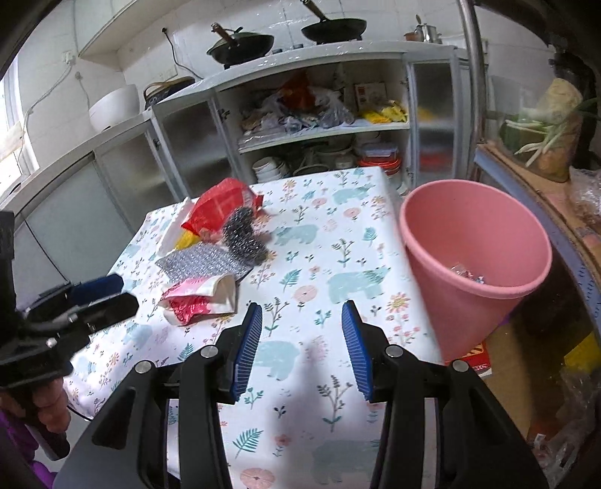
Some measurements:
<question>Does this frame include the open cupboard? Return a boolean.</question>
<answer>true</answer>
<question>Between the pink-and-white wrapper and the point at [274, 422], which is at greater depth?</question>
<answer>pink-and-white wrapper</answer>
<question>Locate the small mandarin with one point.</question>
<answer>no small mandarin in this image</answer>
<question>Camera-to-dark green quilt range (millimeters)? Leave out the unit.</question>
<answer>not found</answer>
<question>Is a red bag in the frame? Return a boolean.</question>
<answer>true</answer>
<question>Do you see a pink bin anywhere? Return a boolean.</question>
<answer>true</answer>
